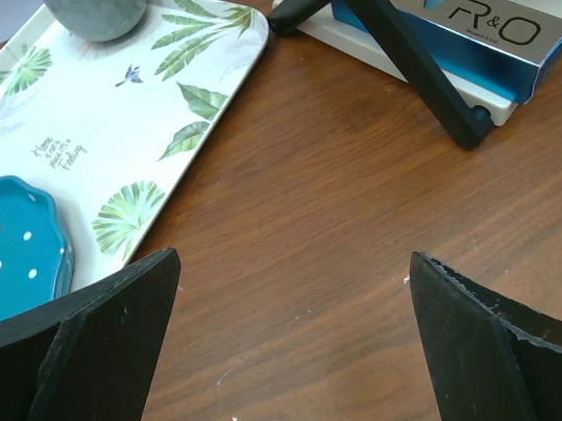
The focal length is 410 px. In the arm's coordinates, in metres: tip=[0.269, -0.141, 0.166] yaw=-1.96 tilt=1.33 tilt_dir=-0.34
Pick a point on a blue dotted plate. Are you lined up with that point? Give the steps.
Blue dotted plate: at (22, 240)
Where the gripper would land, going straight down: (346, 328)
Gap right in the image ≈ -0.270 m
Gap up in the image ≈ 0.078 m
Image right, in the arm's axes = (cos(yaw), sin(yaw)) = (cos(-1.96), sin(-1.96)) = (-0.379, -0.925)
Image up, in the arm's axes = (-sin(yaw), cos(yaw)) = (0.925, -0.379)
Move = gap right × image right + gap up × image up = -0.270 × (-0.379, -0.925) + 0.078 × (0.925, -0.379) = (0.174, 0.220) m
Goal = tip + move = (0.269, -0.141) + (0.174, 0.220) = (0.443, 0.079) m
Length of the move = √(0.174² + 0.220²) = 0.280 m
Lined up (within 0.02 m)? 0.280 ≥ 0.02, so no
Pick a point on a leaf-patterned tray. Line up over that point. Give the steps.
Leaf-patterned tray: at (101, 125)
Where the gripper would land, going straight down: (346, 328)
Gap right in the image ≈ -0.231 m
Gap up in the image ≈ 0.198 m
Image right, in the arm's axes = (cos(yaw), sin(yaw)) = (cos(-1.96), sin(-1.96)) = (-0.379, -0.925)
Image up, in the arm's axes = (-sin(yaw), cos(yaw)) = (0.925, -0.379)
Move = gap right × image right + gap up × image up = -0.231 × (-0.379, -0.925) + 0.198 × (0.925, -0.379) = (0.271, 0.139) m
Goal = tip + move = (0.269, -0.141) + (0.271, 0.139) = (0.540, -0.002) m
Length of the move = √(0.271² + 0.139²) = 0.305 m
Already lined up (within 0.02 m)? 0.305 ≥ 0.02, so no
